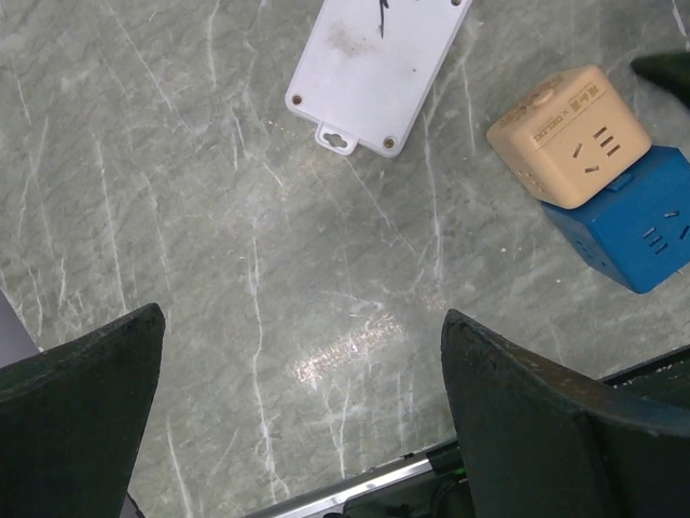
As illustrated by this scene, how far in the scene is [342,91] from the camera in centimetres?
28.0

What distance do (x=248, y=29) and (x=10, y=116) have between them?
18.5cm

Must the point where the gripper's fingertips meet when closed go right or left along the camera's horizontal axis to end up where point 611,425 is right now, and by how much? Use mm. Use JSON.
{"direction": "right", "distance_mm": 50}

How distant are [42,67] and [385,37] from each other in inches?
9.40

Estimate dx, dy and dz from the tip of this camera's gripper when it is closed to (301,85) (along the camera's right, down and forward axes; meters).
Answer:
(-0.013, -0.123, 0.132)

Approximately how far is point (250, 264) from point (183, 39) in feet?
0.523

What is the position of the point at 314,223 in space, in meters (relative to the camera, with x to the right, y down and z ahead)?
(-0.022, -0.025, 0.328)

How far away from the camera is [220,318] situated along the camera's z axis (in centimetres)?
34.5

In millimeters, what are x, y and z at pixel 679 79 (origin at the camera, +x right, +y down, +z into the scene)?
(166, -89, 238)

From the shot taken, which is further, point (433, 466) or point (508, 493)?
point (433, 466)

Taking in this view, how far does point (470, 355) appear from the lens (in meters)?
0.119

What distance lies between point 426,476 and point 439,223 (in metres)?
0.194

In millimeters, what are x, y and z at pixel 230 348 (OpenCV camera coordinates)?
(-88, 68, 350)

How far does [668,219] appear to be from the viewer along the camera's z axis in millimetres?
257

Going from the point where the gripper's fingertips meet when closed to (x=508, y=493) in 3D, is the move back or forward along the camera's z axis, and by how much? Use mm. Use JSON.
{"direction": "back", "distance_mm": 54}

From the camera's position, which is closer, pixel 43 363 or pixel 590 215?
pixel 43 363

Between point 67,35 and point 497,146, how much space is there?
0.297 meters

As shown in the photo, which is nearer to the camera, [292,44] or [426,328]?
[292,44]

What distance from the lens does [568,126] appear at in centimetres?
25.1

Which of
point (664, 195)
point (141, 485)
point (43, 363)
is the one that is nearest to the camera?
point (43, 363)

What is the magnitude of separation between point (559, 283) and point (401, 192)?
127 millimetres

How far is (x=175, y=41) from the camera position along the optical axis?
0.307 meters

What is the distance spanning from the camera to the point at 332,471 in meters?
0.367

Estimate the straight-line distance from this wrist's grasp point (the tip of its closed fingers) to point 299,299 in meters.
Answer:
0.192

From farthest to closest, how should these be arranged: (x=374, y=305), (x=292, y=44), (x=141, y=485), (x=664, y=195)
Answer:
(x=141, y=485) → (x=374, y=305) → (x=292, y=44) → (x=664, y=195)

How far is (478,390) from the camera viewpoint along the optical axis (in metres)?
0.113

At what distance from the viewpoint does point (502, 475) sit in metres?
0.098
